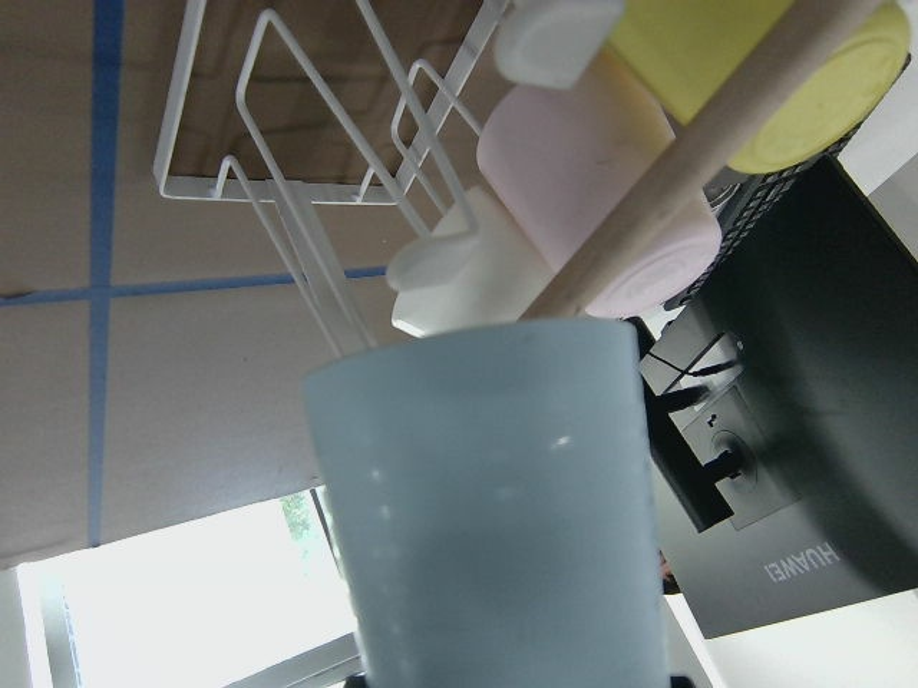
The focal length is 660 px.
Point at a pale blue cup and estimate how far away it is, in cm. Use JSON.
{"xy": [482, 452], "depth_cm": 10.3}
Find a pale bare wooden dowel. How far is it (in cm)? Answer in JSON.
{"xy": [811, 29], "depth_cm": 13.3}
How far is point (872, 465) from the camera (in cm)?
53.4
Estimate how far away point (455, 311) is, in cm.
27.5
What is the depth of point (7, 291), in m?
0.330
